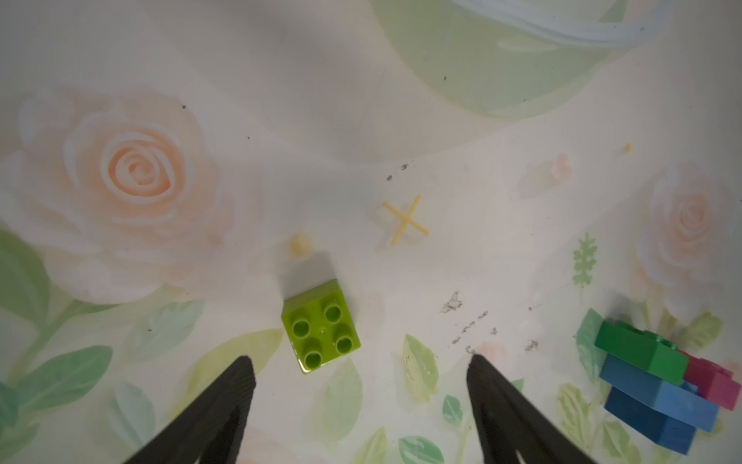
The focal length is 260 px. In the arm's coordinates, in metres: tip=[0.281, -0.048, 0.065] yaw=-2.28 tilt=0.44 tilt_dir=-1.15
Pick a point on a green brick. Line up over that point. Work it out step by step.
Green brick: at (315, 316)
Going straight down, the gripper lands at: (348, 325)
Gap right in the image: about -0.017 m
Gap up in the image: about 0.006 m
Image right, in the arm's axes = (cos(yaw), sin(yaw)) = (cos(-2.28), sin(-2.28)) = (-0.651, -0.759)
Image up, in the arm's axes = (-sin(yaw), cos(yaw)) = (0.759, -0.651)
Move = gap right * image right + gap up * image up = -0.017 * (-0.651, -0.759) + 0.006 * (0.759, -0.651) = (0.016, 0.009) m
Target = tip + move = (0.281, -0.048) + (0.016, 0.009) = (0.297, -0.039) m
Distance to move = sqrt(0.016^2 + 0.009^2) = 0.018 m
Lined up already (within 0.02 m)? 0.018 < 0.02, so yes
